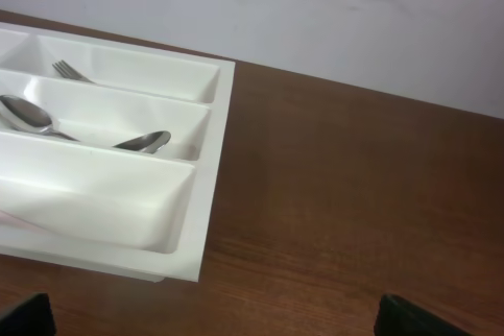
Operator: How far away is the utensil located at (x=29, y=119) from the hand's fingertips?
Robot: 0.342 m
